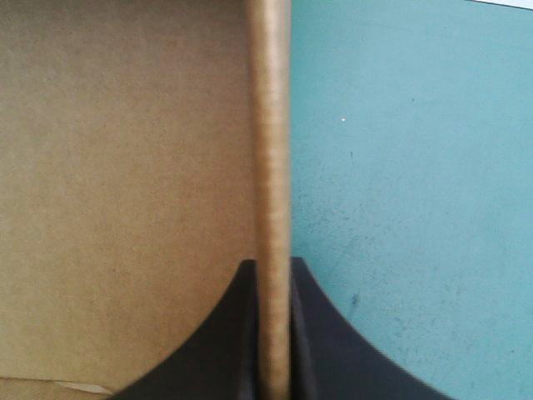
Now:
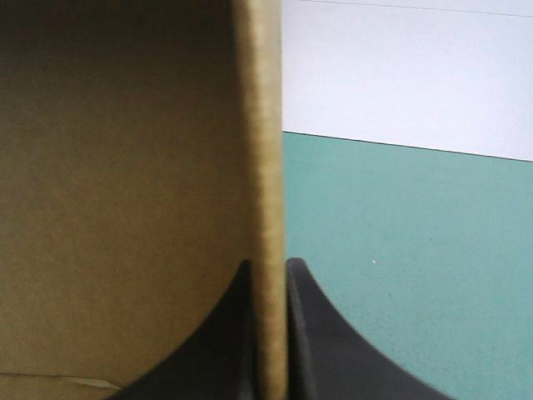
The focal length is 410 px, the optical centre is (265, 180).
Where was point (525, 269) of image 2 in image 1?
[514, 139]
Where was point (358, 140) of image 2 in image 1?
out of view
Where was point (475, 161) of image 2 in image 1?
[496, 13]
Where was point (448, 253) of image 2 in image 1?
[429, 117]
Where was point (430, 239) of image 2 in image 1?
[413, 101]
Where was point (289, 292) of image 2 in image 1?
on the gripper
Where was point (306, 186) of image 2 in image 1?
[289, 37]
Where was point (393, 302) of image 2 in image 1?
[354, 162]
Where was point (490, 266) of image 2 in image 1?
[474, 133]
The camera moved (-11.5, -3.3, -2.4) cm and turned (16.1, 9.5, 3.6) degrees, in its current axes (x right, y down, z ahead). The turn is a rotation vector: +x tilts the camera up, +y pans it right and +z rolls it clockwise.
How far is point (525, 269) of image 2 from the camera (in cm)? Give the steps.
Match in image 1: (514, 139)
Lens distortion: small
Corrected for the turn = (514, 139) rotated by (-16.1, -9.5, -3.6) degrees = (431, 241)
Parallax in x = 431 - 525 = -94 px
Pixels from centre = 431 - 265 = 166 px
Depth = (focal length * move right - pixels from centre * move ahead) / parallax = (410 * (-11.5) - 166 * (-2.4)) / (-94) = (-4715 - (-398.4)) / (-94) = -4316.6 / (-94) = 45.9 cm
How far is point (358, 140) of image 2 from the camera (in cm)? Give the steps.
Match in image 1: out of view, so can't triangulate
Depth by eye: about 58.8 cm
